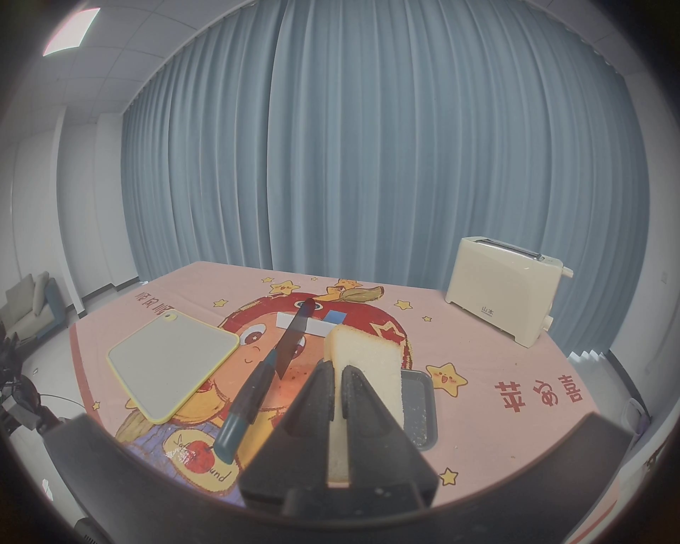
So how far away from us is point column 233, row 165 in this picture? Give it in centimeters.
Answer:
Estimated at 99.0 cm.
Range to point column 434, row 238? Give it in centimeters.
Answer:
Point column 434, row 238 sits about 88.2 cm away.
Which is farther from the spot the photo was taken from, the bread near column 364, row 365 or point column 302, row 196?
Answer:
Point column 302, row 196 is farther.
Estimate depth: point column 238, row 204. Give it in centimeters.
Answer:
109.1 cm.
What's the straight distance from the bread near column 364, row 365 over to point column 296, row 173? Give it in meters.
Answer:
That's roughly 1.064 m.
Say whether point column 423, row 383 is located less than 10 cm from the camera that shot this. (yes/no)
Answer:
No
